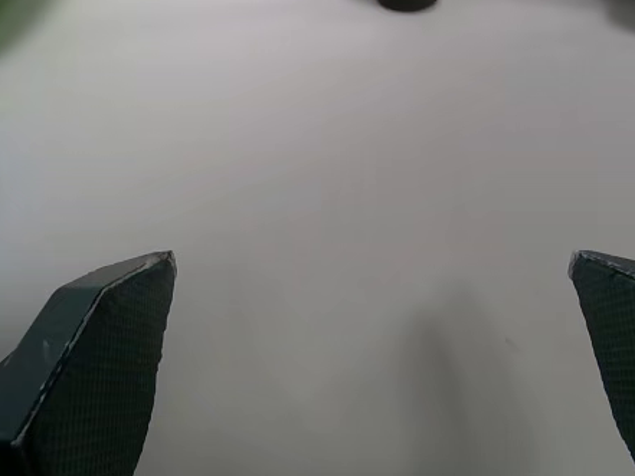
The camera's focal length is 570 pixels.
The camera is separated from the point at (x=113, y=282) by 7.9 cm.
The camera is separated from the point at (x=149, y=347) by 8.7 cm.
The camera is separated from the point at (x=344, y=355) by 12.0 cm.
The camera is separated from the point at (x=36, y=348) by 6.6 cm.
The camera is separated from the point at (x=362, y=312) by 12.6 cm.
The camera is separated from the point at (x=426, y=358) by 11.9 cm.
